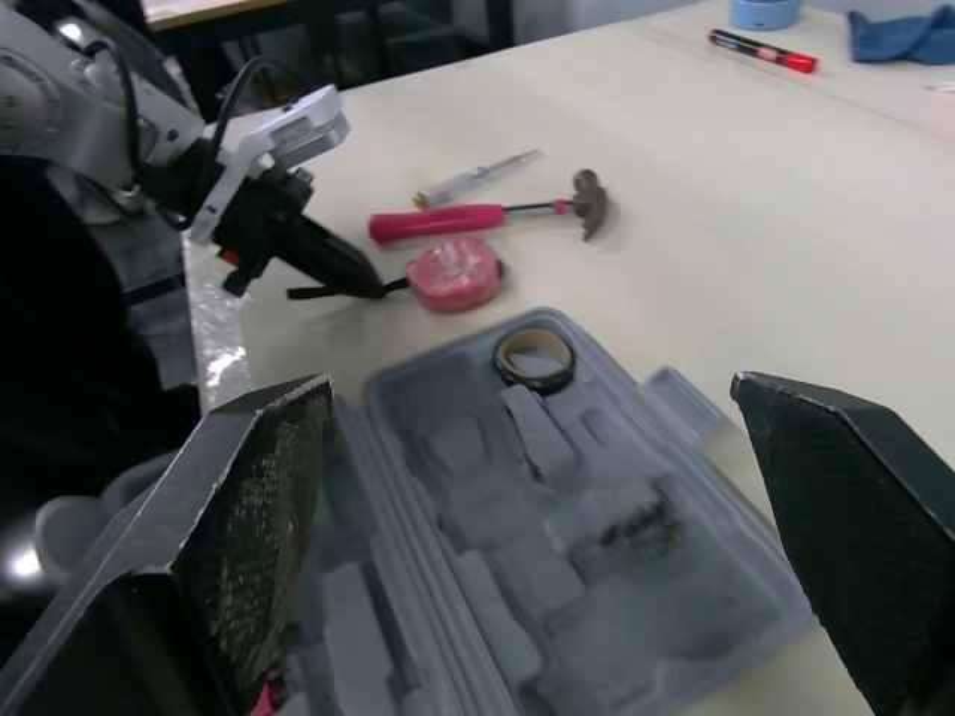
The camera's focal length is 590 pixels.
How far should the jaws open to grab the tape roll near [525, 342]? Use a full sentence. The physical width of the tape roll near [525, 342] comes out to 45 mm.
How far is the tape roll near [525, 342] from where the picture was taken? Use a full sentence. Seen from the camera, the tape roll near [525, 342] lies at a depth of 324 mm.
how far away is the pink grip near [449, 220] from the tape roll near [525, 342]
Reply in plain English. Straight-line distance, the tape roll near [525, 342] to the pink grip near [449, 220]: 152 mm.
